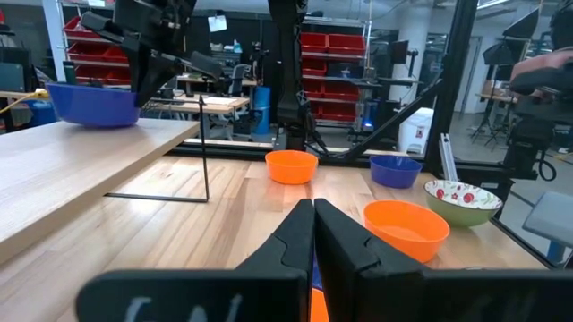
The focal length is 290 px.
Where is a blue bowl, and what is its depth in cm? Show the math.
Location: (90, 106)
Edge pixels: (90, 126), (94, 88)
Span in the image = sqrt((94 - 90)^2 + (126 - 88)^2) = 38 px
Actual span ≈ 5.1 cm
Distance from the camera = focal length * actual span / span in the image = 290 * 5.1 / 38 = 38.9 cm
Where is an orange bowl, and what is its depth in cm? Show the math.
Location: (405, 224)
Edge pixels: (371, 202), (439, 246)
Span in the image = sqrt((439 - 371)^2 + (246 - 202)^2) = 81 px
Actual span ≈ 12.1 cm
Distance from the camera = focal length * actual span / span in the image = 290 * 12.1 / 81 = 43.3 cm
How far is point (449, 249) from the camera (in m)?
0.440
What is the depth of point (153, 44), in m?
0.384
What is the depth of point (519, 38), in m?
3.416
